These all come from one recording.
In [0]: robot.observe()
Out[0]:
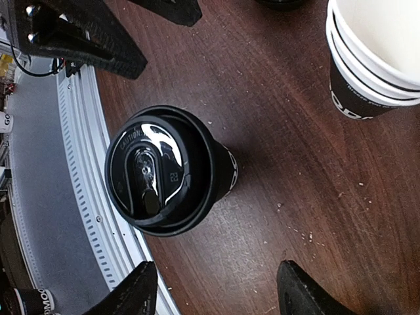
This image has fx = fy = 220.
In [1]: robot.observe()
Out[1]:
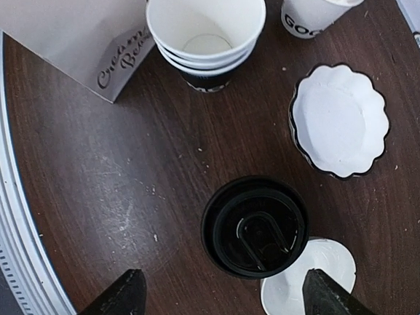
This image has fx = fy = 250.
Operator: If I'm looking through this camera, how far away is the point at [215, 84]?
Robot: 24.9 cm.
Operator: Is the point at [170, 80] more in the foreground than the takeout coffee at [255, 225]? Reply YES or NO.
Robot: NO.
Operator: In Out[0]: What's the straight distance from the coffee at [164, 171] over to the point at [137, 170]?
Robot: 2.3 cm.
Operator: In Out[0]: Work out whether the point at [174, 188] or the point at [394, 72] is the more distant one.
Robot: The point at [174, 188].
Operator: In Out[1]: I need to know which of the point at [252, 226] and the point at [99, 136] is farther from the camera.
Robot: The point at [99, 136].
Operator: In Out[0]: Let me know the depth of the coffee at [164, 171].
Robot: 12.9 cm.
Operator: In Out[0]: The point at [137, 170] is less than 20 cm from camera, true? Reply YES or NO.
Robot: YES.
